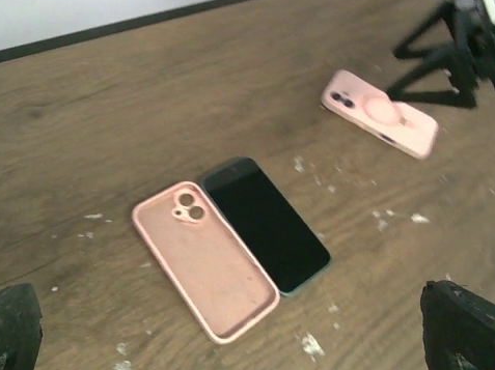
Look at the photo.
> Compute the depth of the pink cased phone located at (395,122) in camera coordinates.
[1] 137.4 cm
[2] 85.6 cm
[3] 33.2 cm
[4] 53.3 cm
[4] 53.3 cm
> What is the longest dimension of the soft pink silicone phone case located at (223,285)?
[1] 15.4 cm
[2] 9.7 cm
[1] 15.4 cm
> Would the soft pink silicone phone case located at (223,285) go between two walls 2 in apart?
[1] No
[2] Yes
[1] No
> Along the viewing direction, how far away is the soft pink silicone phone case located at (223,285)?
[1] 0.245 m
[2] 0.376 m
[2] 0.376 m
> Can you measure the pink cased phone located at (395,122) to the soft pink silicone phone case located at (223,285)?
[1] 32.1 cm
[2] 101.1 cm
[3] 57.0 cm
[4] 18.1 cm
[1] 32.1 cm
